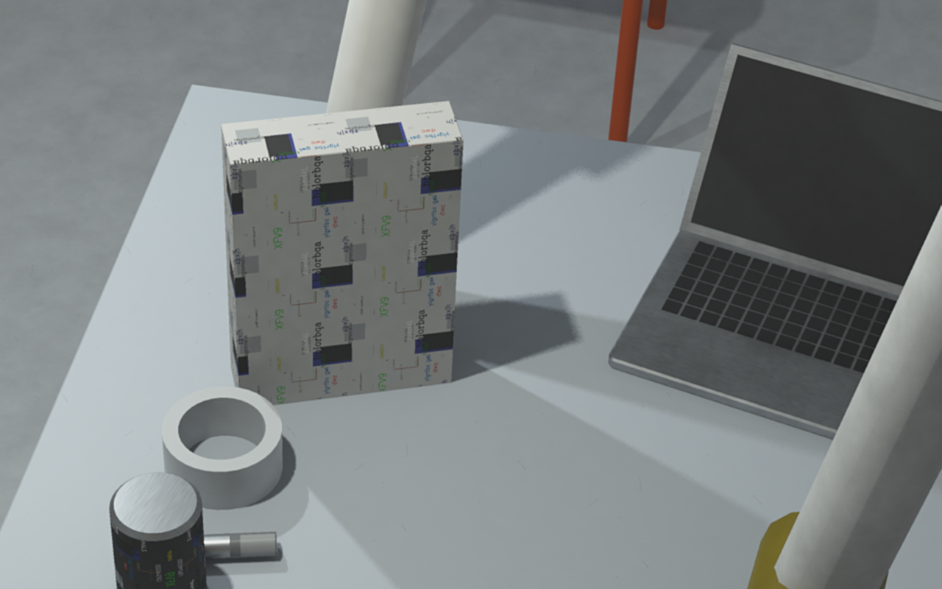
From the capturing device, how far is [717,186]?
2205mm

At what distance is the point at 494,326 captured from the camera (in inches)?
83.52

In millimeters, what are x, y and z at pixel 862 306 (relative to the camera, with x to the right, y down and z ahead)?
(376, 12, 2145)

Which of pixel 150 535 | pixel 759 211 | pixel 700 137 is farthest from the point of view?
pixel 700 137

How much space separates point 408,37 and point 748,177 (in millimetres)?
406

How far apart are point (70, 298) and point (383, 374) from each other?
1.104m

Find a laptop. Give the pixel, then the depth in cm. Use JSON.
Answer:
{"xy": [790, 241], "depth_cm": 218.8}

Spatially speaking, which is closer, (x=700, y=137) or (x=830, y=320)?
(x=830, y=320)

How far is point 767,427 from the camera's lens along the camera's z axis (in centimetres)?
203.6

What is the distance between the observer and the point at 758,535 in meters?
1.937

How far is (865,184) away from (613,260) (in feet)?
0.837

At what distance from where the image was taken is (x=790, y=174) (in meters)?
2.182

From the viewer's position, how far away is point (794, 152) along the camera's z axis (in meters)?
2.178

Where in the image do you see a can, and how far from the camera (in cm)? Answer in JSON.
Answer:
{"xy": [158, 534], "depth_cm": 176.3}

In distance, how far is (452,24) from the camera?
11.654 feet

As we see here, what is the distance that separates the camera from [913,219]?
2149 millimetres

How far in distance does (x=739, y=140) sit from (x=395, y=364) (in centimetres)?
42.9

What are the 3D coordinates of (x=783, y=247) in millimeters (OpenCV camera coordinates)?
(307, -47, 2191)

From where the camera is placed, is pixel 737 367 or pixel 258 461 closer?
pixel 258 461
